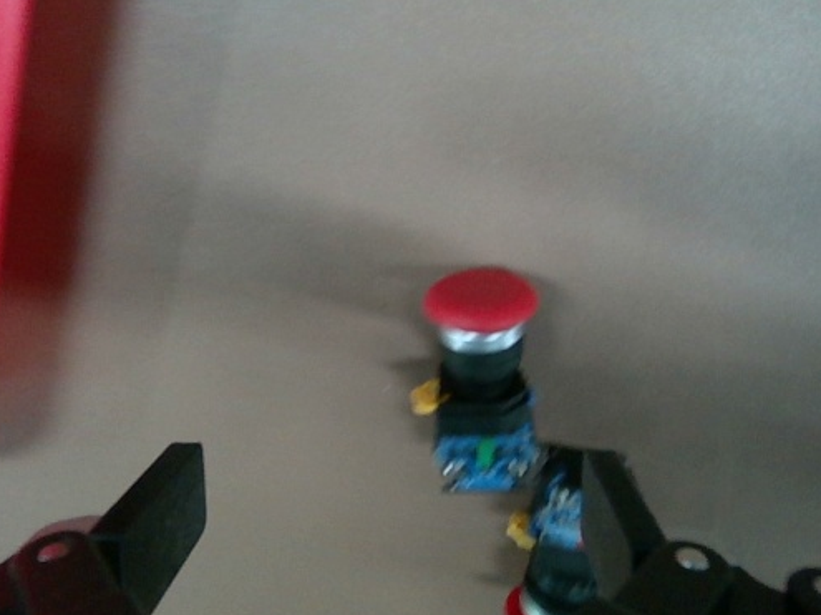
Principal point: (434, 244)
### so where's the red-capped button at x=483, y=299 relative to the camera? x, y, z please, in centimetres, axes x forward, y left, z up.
(21.9, -1.7, -1.9)

